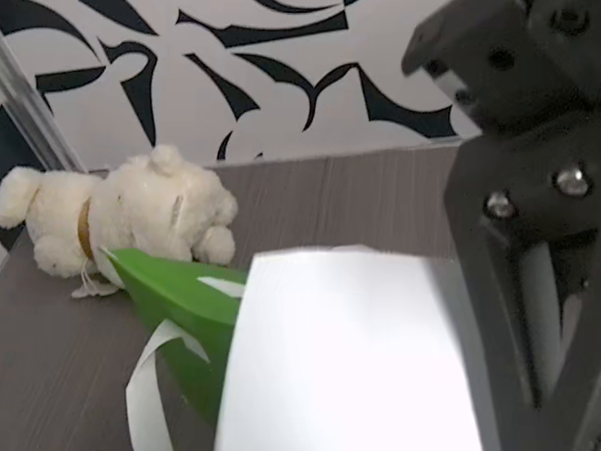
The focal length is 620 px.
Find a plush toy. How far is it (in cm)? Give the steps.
Position in the image: (161, 207)
Endpoints: (29, 235), (236, 204)
Size in the image = √((236 − 29)² + (235 − 204)²) = 209 px
Physical size ≈ 22.7 cm
Depth = focal length × physical size / size in the image = 620 × 22.7 / 209 = 67.3 cm
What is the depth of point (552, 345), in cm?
13.7
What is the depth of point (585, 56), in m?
0.127
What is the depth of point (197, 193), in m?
0.644
